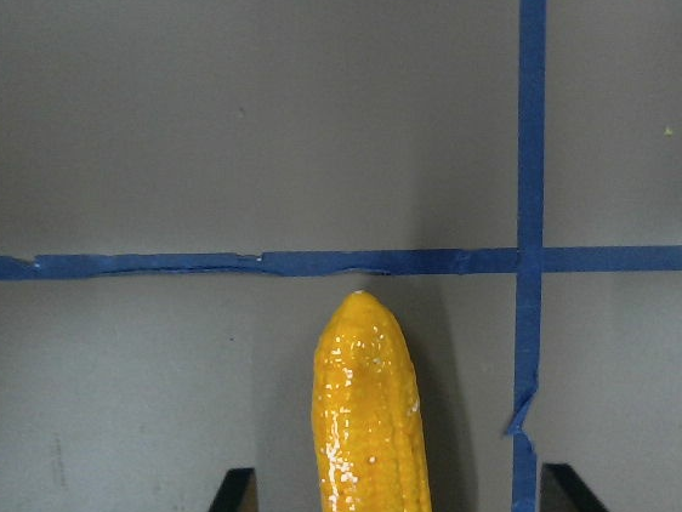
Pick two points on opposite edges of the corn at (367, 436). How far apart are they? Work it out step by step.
Physical size: about 3.9 cm
Edge pixels: (315, 441), (422, 431)
Apparent size = sqrt((422 - 315)^2 + (441 - 431)^2) = 107 px
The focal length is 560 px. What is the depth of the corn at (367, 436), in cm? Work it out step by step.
Distance = focal length * physical size / apparent size = 560 * 3.9 / 107 = 20.4 cm
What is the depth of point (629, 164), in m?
0.215
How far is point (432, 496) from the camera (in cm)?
23.3
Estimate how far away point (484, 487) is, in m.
0.232
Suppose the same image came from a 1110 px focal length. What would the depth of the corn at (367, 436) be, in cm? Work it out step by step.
Distance = focal length * physical size / apparent size = 1110 * 3.9 / 107 = 40.5 cm
